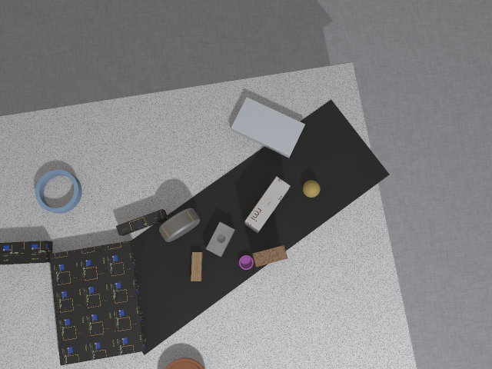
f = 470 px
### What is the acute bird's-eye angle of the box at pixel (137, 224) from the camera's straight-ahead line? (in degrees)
68

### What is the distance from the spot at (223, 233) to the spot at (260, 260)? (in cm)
12.3

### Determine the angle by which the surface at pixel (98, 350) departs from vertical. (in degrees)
90

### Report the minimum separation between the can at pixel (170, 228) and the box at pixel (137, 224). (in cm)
1.3

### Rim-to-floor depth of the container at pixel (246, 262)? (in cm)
1.1

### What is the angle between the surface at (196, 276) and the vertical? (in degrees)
89

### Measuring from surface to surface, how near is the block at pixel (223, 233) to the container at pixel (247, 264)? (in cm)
3.8

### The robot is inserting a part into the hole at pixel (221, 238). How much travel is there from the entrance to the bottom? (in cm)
0.9

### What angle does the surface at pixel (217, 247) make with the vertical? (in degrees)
90

